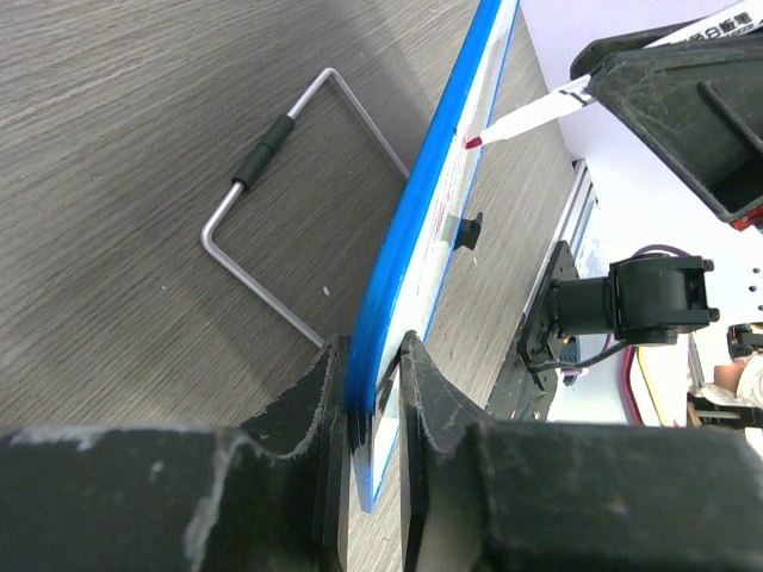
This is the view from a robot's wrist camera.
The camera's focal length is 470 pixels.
required lateral move for the marker = right
the marker forward separation from the fingertips along the gripper's pointing direction (centimeters) = 8.5
L/R offset from the fingertips to the board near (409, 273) (centimeters; use signs: + is left) = -1.0
